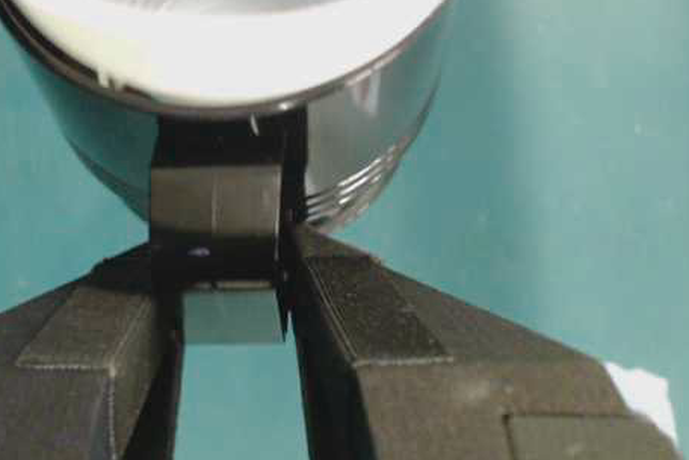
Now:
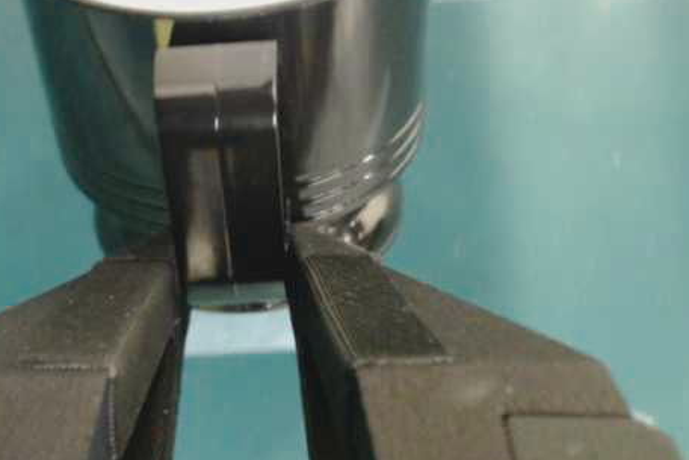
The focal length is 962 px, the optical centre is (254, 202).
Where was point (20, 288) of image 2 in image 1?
[66, 264]
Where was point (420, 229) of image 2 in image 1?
[448, 200]
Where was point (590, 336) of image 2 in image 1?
[611, 301]
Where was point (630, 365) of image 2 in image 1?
[650, 328]
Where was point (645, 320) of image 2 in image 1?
[665, 284]
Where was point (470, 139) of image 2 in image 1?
[496, 111]
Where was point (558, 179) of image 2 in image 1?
[581, 148]
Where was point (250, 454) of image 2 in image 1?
[289, 417]
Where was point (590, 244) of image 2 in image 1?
[612, 212]
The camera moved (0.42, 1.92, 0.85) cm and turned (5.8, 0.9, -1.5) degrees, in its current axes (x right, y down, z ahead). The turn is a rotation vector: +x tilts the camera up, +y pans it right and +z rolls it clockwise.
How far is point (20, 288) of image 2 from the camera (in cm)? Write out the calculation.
Match in image 1: (66, 264)
Lens distortion: small
With the camera's turn undone = (66, 264) rotated by (-5.8, -0.9, 1.5) degrees = (45, 358)
Disparity in y = 358 - 288 = 70 px
Pixels from centre = 358 - 202 = 156 px
Depth = (focal length * move down - pixels from centre * move ahead) / disparity = (962 * 1.92 - 156 * 0.85) / 70 = (1847.04 - 132.6) / 70 = 1714.44 / 70 = 24.5 cm
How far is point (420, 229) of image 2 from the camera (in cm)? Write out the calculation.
Match in image 1: (448, 200)
Lens distortion: small
With the camera's turn undone = (448, 200) rotated by (-5.8, -0.9, 1.5) degrees = (432, 302)
Disparity in y = 302 - 229 = 73 px
Pixels from centre = 302 - 202 = 100 px
Depth = (focal length * move down - pixels from centre * move ahead) / disparity = (962 * 1.92 - 100 * 0.85) / 73 = (1847.04 - 85) / 73 = 1762.04 / 73 = 24.1 cm
